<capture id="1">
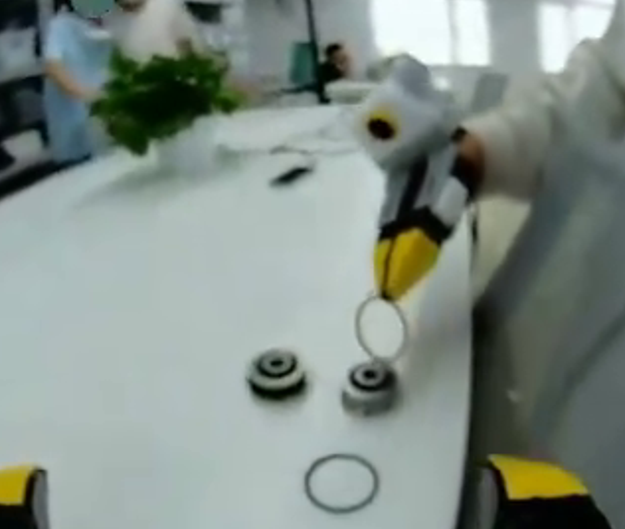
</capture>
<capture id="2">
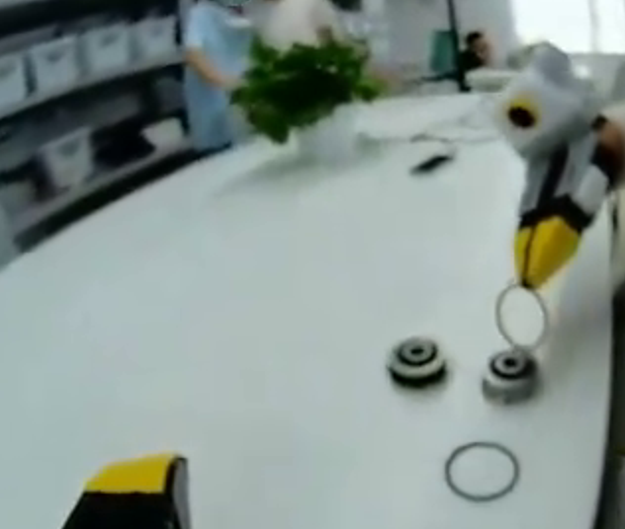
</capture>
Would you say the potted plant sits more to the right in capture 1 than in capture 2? no
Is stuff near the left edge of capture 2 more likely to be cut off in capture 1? yes
